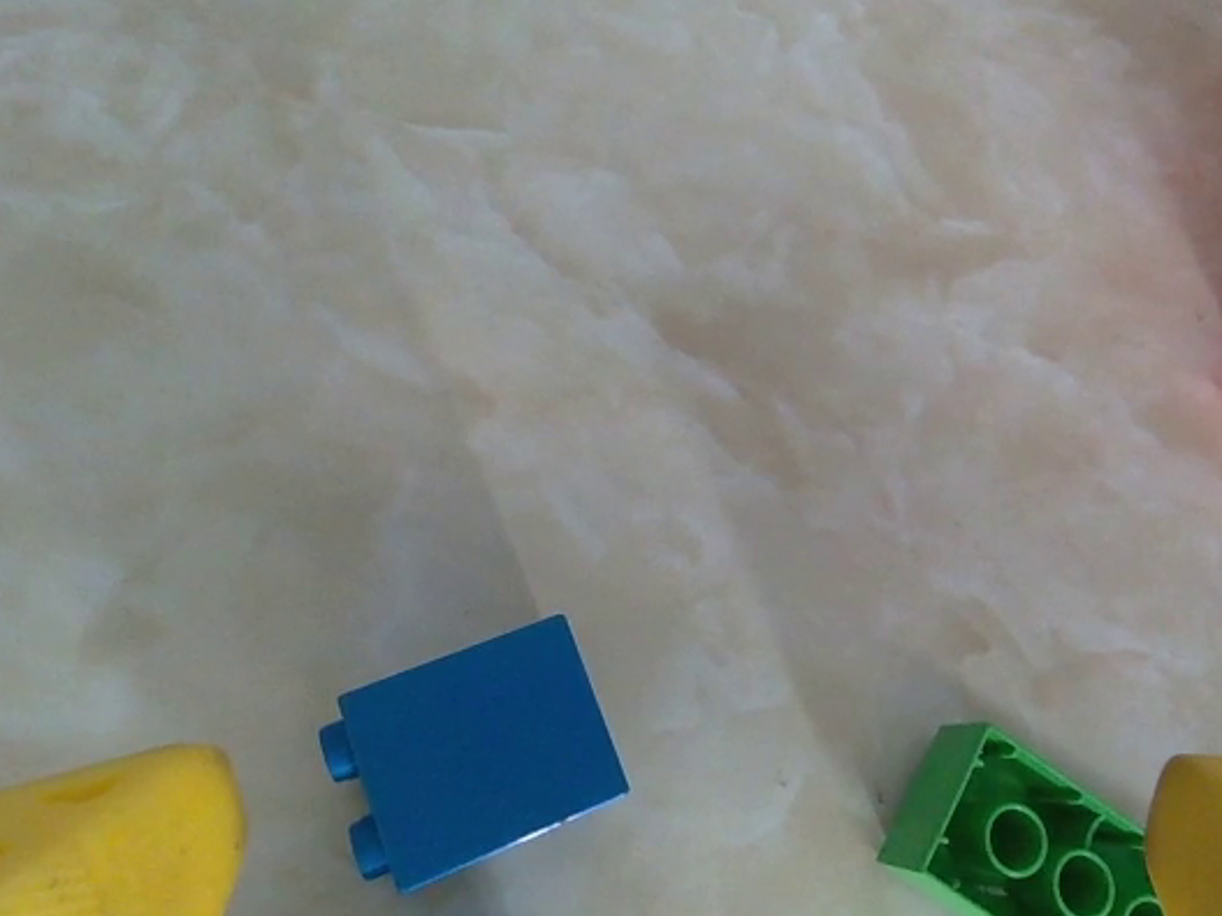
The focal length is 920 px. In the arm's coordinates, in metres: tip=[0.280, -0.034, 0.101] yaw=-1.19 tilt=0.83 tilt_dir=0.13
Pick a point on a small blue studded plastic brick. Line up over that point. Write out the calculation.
Small blue studded plastic brick: at (478, 747)
Where the gripper would land: (596, 792)
Offset right in the picture: about -0.019 m
Offset up in the picture: about 0.007 m
Picture right, in the arm's axes = (cos(yaw), sin(yaw)) = (cos(-1.19), sin(-1.19)) = (0.372, -0.928)
Picture up, in the arm's axes = (-sin(yaw), cos(yaw)) = (0.928, 0.372)
Move = offset right * picture right + offset up * picture up = -0.019 * (0.372, -0.928) + 0.007 * (0.928, 0.372) = (-0.001, 0.020) m
Goal = tip + move = (0.280, -0.034) + (-0.001, 0.020) = (0.279, -0.014) m
Length of the move = sqrt((-0.001)^2 + 0.020^2) = 0.02002 m
Already lined up (within 0.02 m)? 0.02002 >= 0.02, so no
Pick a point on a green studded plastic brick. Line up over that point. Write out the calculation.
Green studded plastic brick: at (993, 833)
Where the gripper would land: (596, 792)
Offset right in the picture: about 0.082 m
Offset up in the picture: about -0.007 m
Picture right, in the arm's axes = (cos(yaw), sin(yaw)) = (cos(-1.19), sin(-1.19)) = (0.372, -0.928)
Picture up, in the arm's axes = (-sin(yaw), cos(yaw)) = (0.928, 0.372)
Move = offset right * picture right + offset up * picture up = 0.082 * (0.372, -0.928) + (-0.007) * (0.928, 0.372) = (0.024, -0.079) m
Goal = tip + move = (0.280, -0.034) + (0.024, -0.079) = (0.304, -0.113) m
Length of the move = sqrt(0.024^2 + (-0.079)^2) = 0.083 m
Already lined up (within 0.02 m)? 0.083 >= 0.02, so no
